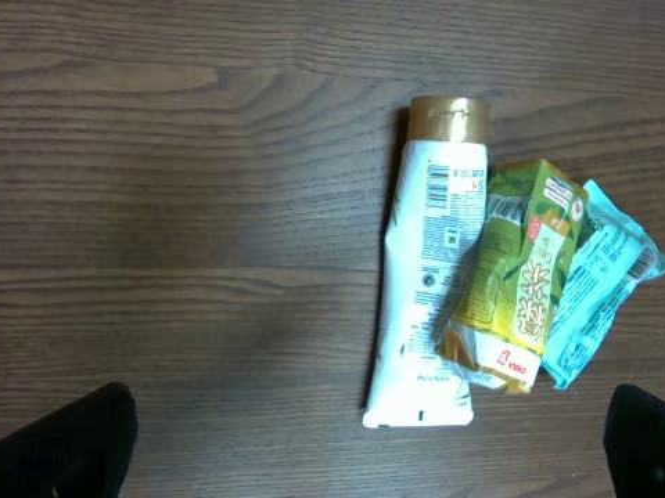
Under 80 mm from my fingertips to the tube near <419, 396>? no
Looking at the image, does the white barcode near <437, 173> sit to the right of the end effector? yes
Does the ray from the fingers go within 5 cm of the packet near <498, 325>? no
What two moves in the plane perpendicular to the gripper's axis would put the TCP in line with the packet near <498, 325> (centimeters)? 7.3 cm right, 7.1 cm down
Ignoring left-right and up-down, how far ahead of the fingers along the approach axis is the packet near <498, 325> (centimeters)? 13.0 cm
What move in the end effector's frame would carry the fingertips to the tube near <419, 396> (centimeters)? 3.6 cm right, 13.7 cm down, 14.6 cm forward
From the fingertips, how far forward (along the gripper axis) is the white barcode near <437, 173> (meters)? 0.181 m
